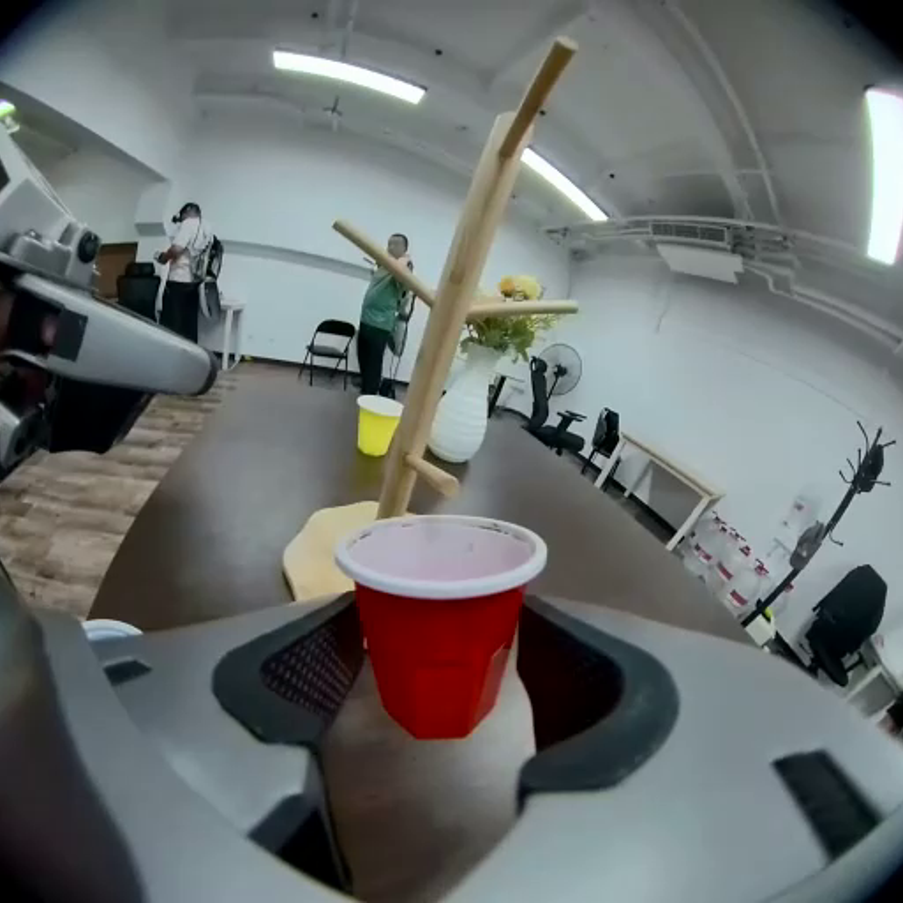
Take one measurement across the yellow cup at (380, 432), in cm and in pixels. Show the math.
Real size ≈ 9.3 cm
Opposite edges: (380, 395), (380, 455)
Size in the image = 455 − 395 = 60 px
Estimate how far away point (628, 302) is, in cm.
282.3
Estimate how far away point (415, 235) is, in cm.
268.1
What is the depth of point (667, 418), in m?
2.474
